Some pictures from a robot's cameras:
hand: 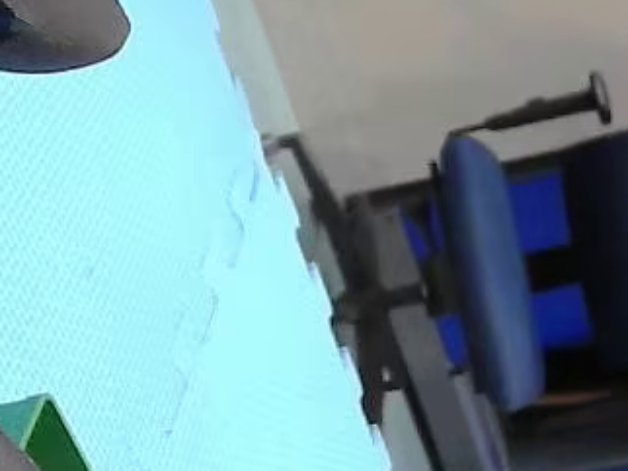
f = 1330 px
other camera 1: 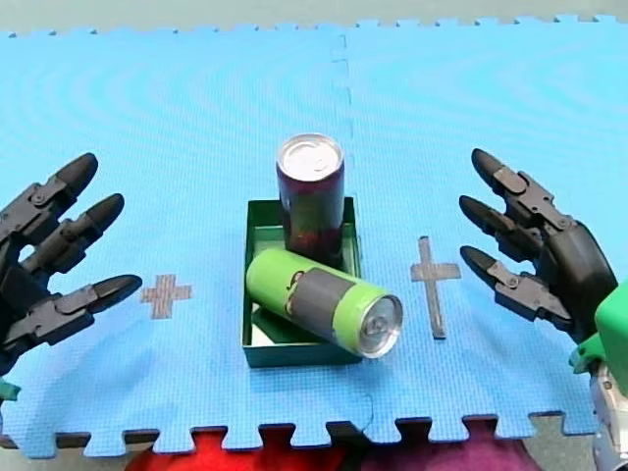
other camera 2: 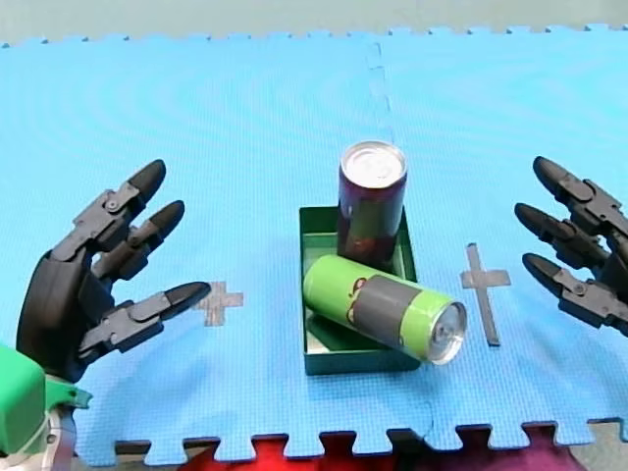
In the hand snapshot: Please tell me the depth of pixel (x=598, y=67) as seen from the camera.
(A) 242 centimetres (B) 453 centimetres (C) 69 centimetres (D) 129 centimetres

(A) 242 centimetres

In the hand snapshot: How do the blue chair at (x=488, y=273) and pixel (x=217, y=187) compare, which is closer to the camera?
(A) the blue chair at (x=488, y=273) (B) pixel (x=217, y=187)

(B) pixel (x=217, y=187)

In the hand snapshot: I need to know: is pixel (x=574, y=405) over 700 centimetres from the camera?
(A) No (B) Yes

(A) No

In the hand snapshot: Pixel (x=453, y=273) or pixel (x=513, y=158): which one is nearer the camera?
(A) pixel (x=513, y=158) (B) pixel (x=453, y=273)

(B) pixel (x=453, y=273)

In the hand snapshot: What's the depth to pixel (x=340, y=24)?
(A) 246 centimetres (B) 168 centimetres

(A) 246 centimetres

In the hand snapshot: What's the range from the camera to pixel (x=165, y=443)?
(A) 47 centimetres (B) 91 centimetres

(A) 47 centimetres

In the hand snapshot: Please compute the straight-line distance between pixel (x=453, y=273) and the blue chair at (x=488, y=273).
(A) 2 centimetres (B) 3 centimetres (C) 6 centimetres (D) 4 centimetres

(C) 6 centimetres

